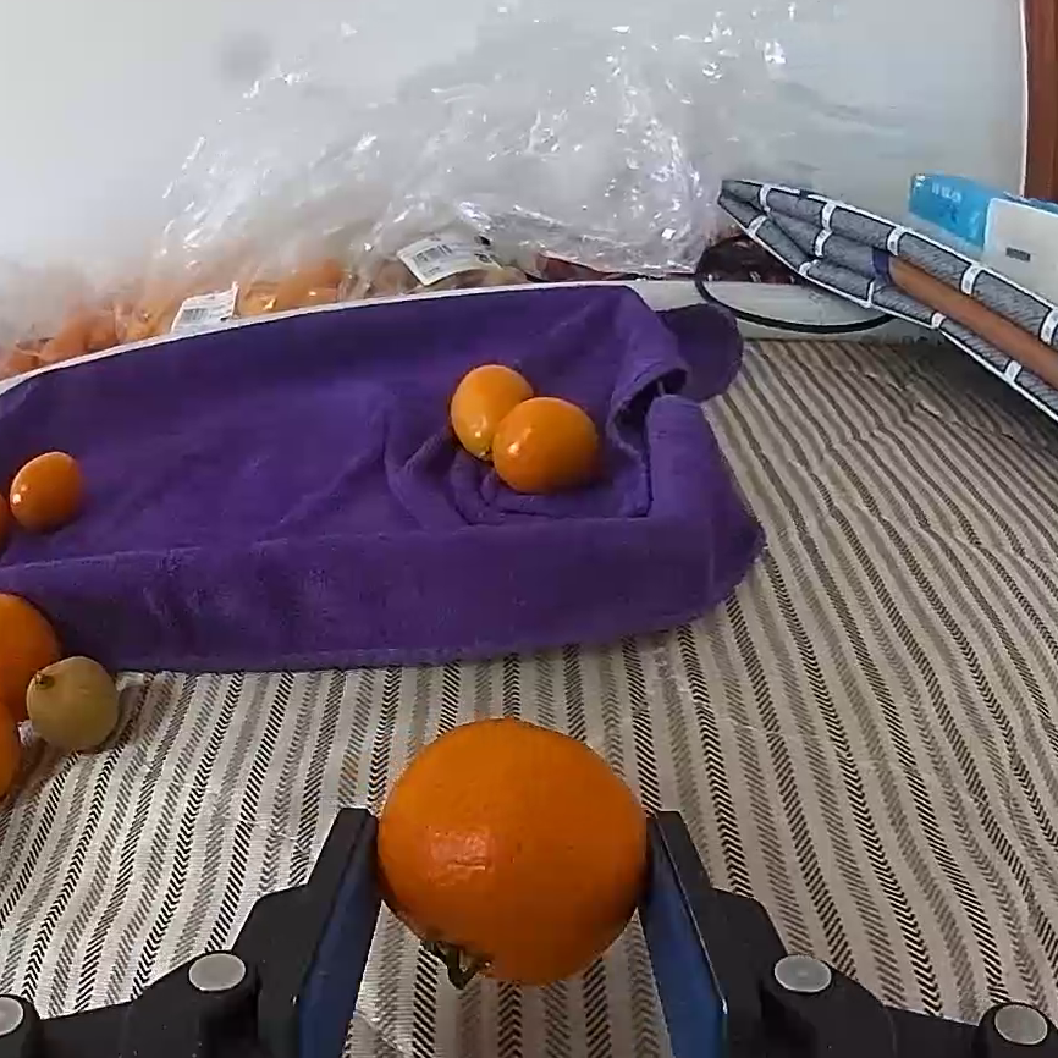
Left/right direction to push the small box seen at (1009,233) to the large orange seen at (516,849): left.
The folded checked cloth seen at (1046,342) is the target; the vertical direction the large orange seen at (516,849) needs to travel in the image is up.
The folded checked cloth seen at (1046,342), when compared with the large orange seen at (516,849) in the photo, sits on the right.
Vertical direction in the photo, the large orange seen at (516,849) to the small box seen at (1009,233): up.
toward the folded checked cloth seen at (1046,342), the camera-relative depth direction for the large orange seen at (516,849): farther
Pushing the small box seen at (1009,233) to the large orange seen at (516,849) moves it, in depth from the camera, closer
